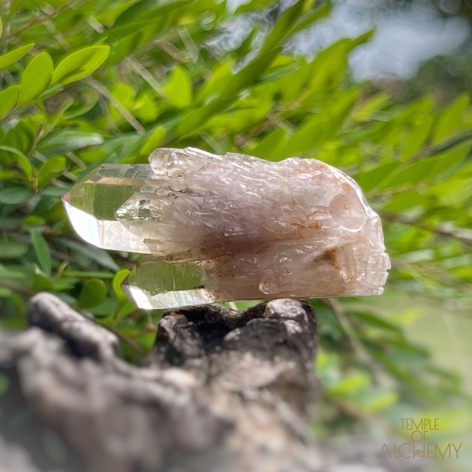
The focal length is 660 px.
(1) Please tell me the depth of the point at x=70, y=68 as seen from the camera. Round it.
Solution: Approximately 6 inches.
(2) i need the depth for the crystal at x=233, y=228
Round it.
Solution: Approximately 6 inches.
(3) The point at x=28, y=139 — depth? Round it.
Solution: Approximately 6 inches.
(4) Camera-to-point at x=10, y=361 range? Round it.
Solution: Approximately 6 inches.
